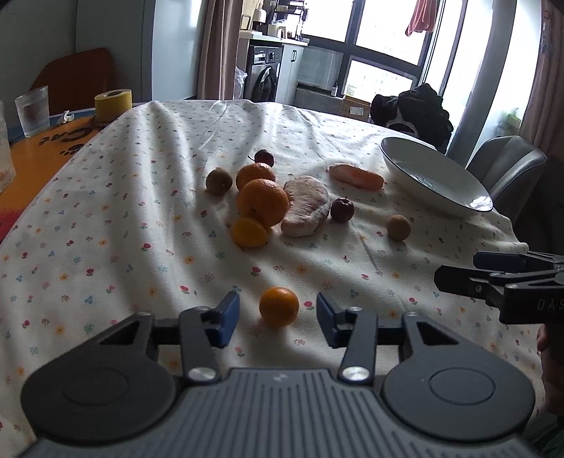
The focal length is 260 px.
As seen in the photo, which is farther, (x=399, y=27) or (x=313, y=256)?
(x=399, y=27)

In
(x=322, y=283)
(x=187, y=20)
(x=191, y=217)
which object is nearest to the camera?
(x=322, y=283)

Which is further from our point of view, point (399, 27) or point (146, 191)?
point (399, 27)

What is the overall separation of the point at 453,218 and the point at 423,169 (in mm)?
129

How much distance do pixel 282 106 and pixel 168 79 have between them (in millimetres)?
648

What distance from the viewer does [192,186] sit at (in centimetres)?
25.8

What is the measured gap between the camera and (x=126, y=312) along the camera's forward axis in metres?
0.15

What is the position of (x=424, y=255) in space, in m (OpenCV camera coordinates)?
(0.148, 0.021, 0.236)

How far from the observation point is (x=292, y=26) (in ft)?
6.73

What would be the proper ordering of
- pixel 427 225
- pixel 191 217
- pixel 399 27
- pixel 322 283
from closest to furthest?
pixel 322 283 → pixel 191 217 → pixel 427 225 → pixel 399 27

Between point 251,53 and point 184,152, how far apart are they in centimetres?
147.4

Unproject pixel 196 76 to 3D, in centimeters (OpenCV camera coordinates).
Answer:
(-38.4, -73.4, 101.3)

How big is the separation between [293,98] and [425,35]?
1651 millimetres

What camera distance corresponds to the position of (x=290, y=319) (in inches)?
6.19

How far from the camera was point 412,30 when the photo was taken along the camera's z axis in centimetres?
142.7

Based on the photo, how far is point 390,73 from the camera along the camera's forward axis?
7.202ft

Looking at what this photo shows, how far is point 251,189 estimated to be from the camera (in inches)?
8.32

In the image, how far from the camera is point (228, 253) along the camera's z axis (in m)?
0.20

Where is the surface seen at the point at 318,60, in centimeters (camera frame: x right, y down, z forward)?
(42.3, -189.0, 235.1)

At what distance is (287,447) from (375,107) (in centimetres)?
138.2

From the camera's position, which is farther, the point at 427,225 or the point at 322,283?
the point at 427,225

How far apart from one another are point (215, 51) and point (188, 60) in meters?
0.15

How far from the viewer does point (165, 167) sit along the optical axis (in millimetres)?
280
